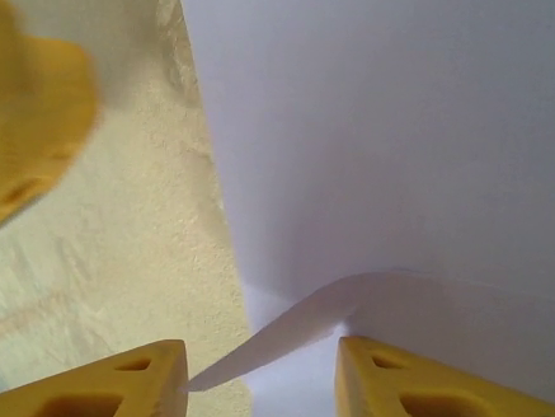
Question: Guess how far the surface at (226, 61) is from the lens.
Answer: 0.090 m.

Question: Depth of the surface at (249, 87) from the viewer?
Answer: 0.088 m.

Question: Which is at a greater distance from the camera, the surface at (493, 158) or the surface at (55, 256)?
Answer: The surface at (55, 256).

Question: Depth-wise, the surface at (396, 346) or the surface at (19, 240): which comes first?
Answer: The surface at (396, 346).

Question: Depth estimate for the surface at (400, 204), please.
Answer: 0.074 m.

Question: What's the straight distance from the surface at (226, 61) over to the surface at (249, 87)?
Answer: 0.007 m.

